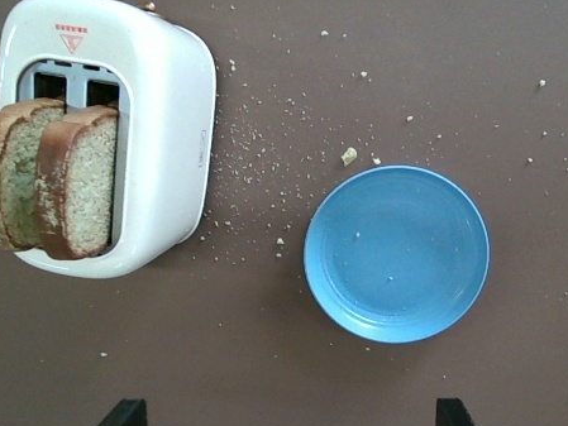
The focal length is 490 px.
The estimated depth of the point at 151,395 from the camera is 61.1 centimetres.
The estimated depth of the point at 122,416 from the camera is 13.8 centimetres.
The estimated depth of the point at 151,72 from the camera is 38.0 centimetres.
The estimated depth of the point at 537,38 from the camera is 47.9 centimetres.
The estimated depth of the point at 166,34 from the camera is 40.3 centimetres.
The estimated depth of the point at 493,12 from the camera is 48.0 centimetres.
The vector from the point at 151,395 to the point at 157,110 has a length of 38.1 centimetres.
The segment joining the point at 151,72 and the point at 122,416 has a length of 29.6 centimetres.
